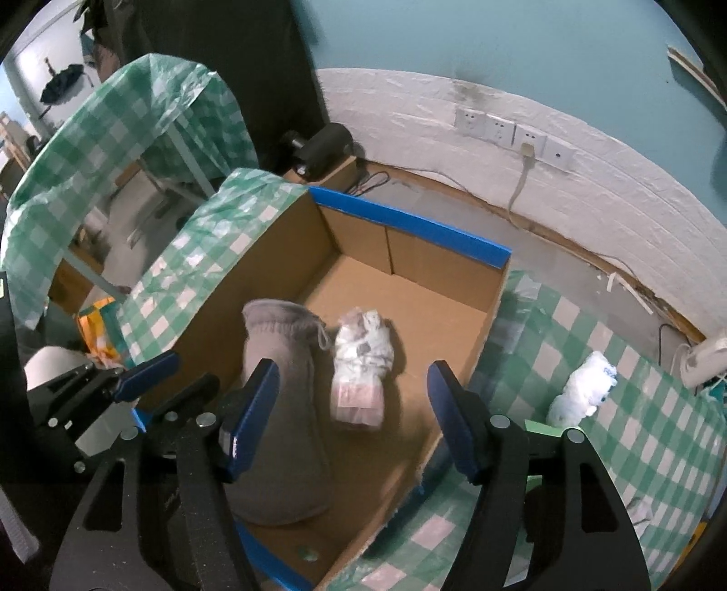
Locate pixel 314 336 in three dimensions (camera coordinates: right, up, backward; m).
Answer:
(-0.036, -0.042, -0.274)

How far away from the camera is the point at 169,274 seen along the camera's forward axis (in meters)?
0.43

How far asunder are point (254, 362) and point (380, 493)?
173 mm

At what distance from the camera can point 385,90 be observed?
0.68 m

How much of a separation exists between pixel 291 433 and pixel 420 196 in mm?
864

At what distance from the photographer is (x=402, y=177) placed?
94.1 cm

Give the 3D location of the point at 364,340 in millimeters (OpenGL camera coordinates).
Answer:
(12, -43, -259)

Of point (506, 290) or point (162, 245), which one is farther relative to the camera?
point (162, 245)

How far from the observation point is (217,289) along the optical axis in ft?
0.81

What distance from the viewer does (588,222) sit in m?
0.57

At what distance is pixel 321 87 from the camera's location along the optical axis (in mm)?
793

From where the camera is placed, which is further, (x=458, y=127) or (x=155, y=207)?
(x=155, y=207)

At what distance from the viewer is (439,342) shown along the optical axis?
28.6 centimetres

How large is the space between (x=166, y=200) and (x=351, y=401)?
61.13 inches

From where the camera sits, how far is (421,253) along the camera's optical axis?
273 millimetres

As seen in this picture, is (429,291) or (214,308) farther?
(429,291)

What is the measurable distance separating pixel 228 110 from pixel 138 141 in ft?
0.61
